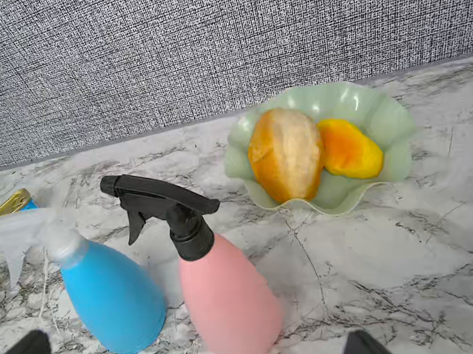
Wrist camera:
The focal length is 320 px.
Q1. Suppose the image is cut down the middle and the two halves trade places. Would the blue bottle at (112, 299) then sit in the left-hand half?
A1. no

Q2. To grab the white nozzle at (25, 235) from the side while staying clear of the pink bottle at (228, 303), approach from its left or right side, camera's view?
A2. left

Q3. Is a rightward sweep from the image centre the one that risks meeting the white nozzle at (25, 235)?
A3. no

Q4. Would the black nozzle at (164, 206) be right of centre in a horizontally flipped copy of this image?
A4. yes

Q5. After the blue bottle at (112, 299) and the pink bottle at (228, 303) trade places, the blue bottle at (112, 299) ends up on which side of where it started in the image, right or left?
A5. right

